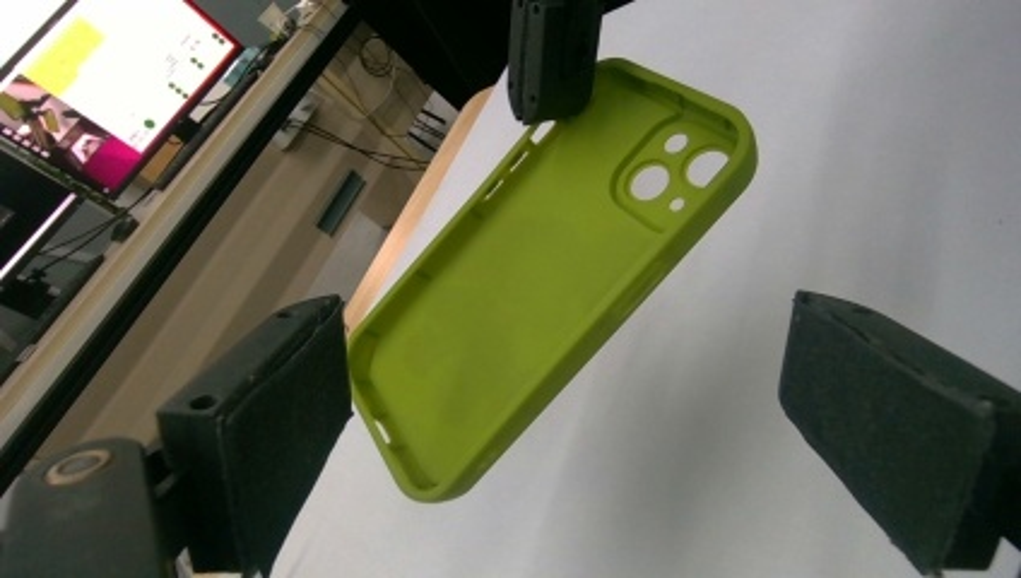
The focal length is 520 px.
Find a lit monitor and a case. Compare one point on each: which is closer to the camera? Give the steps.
Lit monitor: pixel (109, 73), depth: about 146.7 cm
Case: pixel (543, 278), depth: about 17.9 cm
Comparison: 17.9 < 146.7
Closer to the camera: case
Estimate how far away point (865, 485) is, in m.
0.08
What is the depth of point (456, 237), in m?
0.20
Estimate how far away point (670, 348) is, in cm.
26.2
